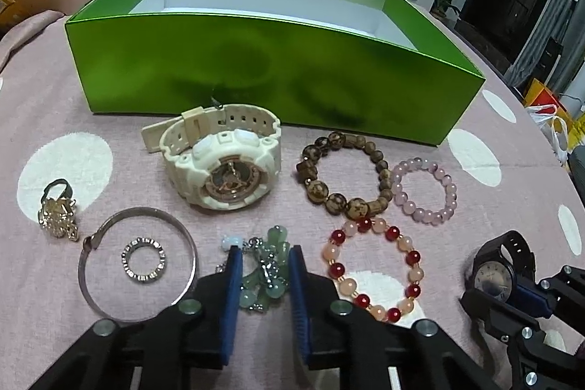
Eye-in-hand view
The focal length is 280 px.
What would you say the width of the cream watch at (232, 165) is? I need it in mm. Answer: 54 millimeters
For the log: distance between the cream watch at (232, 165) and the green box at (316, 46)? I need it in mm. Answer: 79 millimeters
